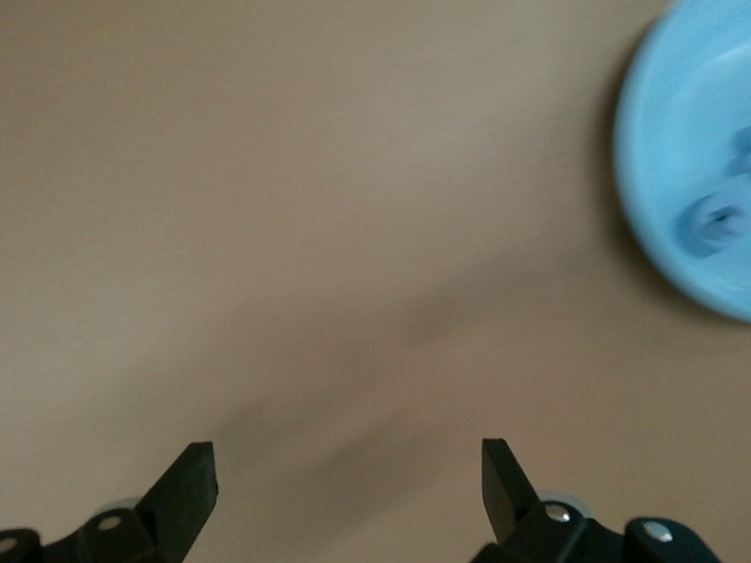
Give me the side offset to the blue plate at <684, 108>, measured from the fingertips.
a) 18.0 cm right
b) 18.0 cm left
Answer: a
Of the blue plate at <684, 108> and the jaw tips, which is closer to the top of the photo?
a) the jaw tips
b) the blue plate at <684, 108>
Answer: b
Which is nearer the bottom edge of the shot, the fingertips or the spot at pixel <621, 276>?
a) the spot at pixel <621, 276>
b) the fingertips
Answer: b
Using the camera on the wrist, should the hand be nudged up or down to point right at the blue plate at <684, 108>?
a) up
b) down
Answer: a
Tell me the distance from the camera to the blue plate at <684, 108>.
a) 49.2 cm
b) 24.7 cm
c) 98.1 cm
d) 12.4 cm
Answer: b
